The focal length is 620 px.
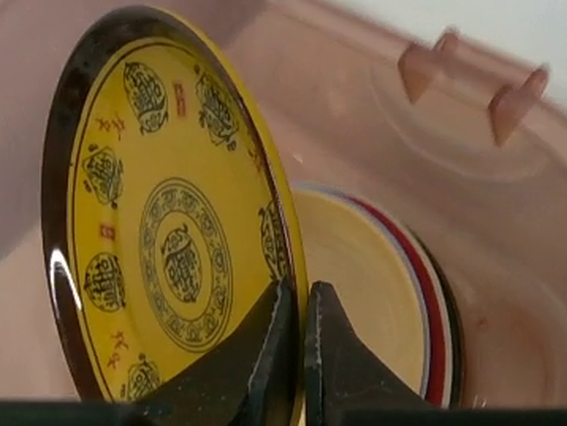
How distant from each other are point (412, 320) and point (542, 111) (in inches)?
5.17

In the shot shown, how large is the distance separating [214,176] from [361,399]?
0.110 metres

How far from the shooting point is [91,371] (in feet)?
0.743

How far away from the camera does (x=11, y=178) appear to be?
461 mm

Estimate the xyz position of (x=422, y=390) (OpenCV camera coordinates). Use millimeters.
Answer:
(64, 82, 282)

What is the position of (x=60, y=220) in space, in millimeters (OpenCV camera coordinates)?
(-82, 3, 237)

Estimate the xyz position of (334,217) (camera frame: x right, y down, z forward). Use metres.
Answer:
(0.029, 0.003, 0.344)

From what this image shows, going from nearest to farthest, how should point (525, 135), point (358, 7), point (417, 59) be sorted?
point (525, 135) < point (417, 59) < point (358, 7)

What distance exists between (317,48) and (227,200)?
0.450ft

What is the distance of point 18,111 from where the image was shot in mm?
425

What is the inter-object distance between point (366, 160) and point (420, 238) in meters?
0.068

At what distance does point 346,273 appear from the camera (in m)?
0.326

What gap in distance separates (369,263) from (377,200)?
84mm

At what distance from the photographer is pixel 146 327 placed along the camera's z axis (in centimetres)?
21.8

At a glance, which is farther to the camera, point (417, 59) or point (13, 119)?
point (13, 119)

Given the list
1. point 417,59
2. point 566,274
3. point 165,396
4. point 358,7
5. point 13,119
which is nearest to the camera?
point 165,396

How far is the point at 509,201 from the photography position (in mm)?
348

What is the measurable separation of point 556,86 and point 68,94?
0.943 ft

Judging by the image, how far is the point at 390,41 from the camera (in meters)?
0.240

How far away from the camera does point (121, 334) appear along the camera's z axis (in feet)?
0.742

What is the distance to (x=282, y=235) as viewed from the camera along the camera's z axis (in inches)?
5.58

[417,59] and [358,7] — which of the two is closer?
[417,59]
